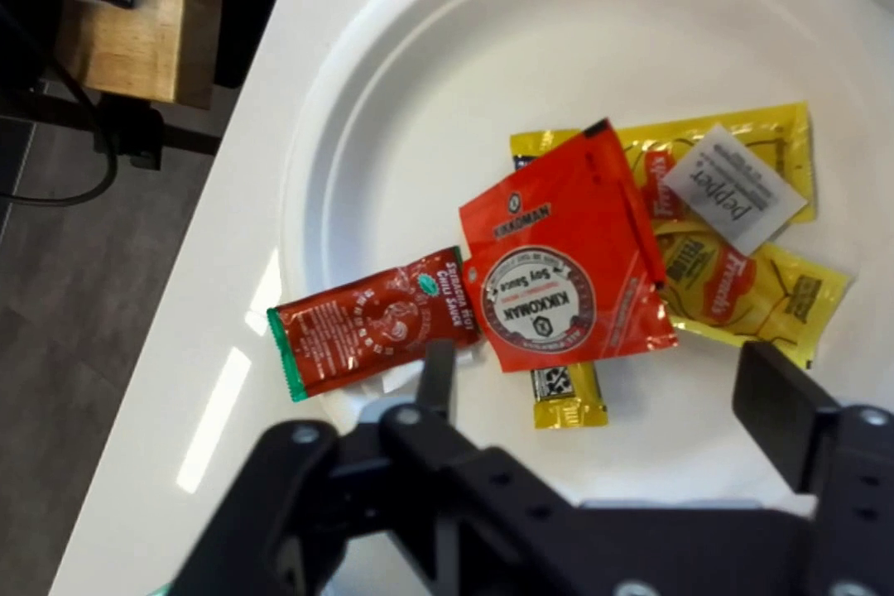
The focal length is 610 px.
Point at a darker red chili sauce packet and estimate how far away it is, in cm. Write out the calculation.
Position in the image: (374, 324)
Opposite edges: (281, 356), (465, 293)
Apparent size = √((465 - 281)² + (356 - 293)²) = 194 px
Real size ≈ 7.4 cm
Depth = focal length · real size / apparent size = 610 · 7.4 / 194 = 23.3 cm
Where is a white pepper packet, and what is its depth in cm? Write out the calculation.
Position in the image: (736, 188)
Opposite edges: (689, 150), (777, 230)
Apparent size = √((777 - 689)² + (230 - 150)²) = 119 px
Real size ≈ 3.8 cm
Depth = focal length · real size / apparent size = 610 · 3.8 / 119 = 19.5 cm
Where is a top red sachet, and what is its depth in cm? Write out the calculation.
Position in the image: (565, 257)
Opposite edges: (530, 163), (590, 360)
Apparent size = √((590 - 530)² + (360 - 163)²) = 206 px
Real size ≈ 6.4 cm
Depth = focal length · real size / apparent size = 610 · 6.4 / 206 = 19.0 cm
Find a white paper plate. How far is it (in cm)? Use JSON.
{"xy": [399, 158], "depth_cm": 23.3}
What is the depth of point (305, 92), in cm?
24.3
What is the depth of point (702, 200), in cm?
19.9
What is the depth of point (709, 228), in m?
0.202
